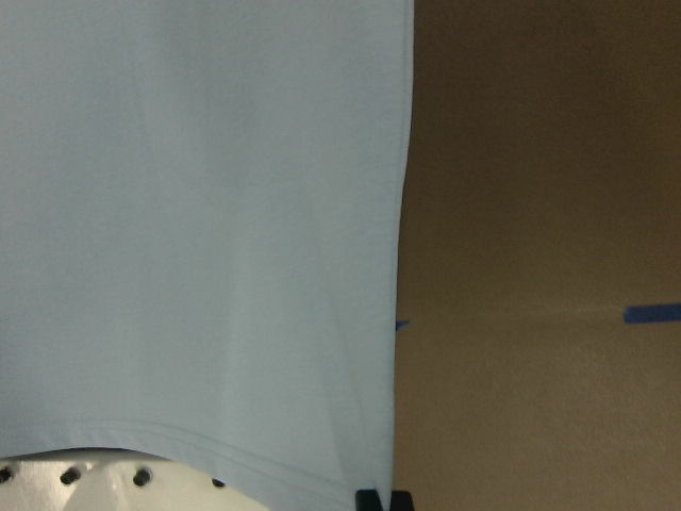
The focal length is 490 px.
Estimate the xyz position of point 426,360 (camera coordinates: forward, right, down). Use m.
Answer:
(0.297, 0.051, 0.064)

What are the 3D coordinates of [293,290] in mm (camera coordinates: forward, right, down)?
(244, -24, 18)

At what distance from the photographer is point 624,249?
10.39 inches

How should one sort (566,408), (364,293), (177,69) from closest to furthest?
(364,293), (177,69), (566,408)

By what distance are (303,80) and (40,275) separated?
0.179 metres

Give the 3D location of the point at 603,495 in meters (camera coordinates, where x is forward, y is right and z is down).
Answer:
(0.284, 0.152, 0.140)

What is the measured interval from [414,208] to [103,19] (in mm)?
196

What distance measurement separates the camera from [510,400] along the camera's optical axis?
0.948ft

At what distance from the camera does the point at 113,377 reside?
0.895ft

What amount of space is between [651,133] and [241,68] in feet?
0.696

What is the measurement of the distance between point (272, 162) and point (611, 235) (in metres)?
0.184

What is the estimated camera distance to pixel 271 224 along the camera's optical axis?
0.249 metres

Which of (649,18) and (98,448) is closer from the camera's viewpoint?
(649,18)

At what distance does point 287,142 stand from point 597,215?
0.555 ft

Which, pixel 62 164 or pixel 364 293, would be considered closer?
pixel 364 293

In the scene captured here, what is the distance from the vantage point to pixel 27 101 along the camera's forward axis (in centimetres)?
26.6

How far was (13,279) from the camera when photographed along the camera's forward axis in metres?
0.272

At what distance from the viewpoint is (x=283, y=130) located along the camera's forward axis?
247 mm

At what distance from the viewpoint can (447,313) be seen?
0.292m

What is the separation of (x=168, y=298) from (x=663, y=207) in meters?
0.267

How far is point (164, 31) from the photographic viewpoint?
257mm

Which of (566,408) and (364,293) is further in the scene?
(566,408)

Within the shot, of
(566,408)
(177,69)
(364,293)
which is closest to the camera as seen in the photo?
(364,293)
